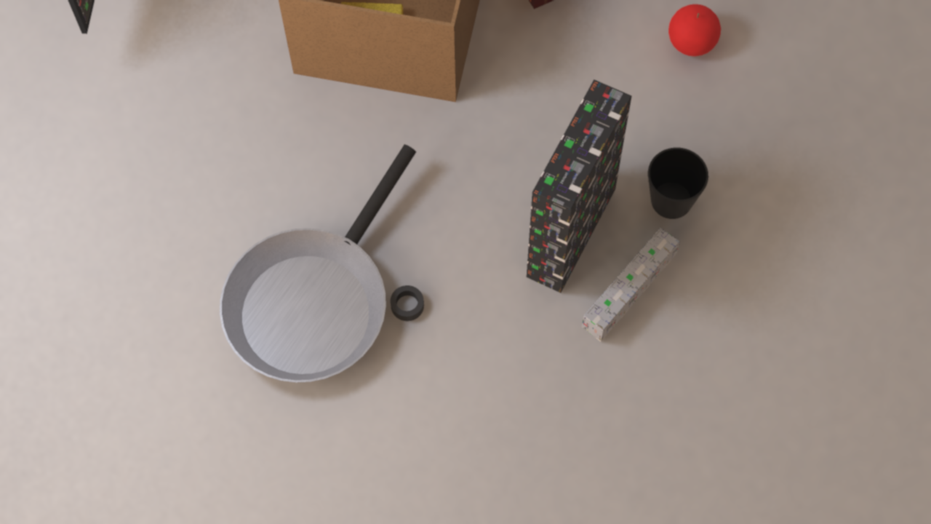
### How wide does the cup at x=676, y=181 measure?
0.3 feet

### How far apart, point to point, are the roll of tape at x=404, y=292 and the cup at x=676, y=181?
1.5 feet

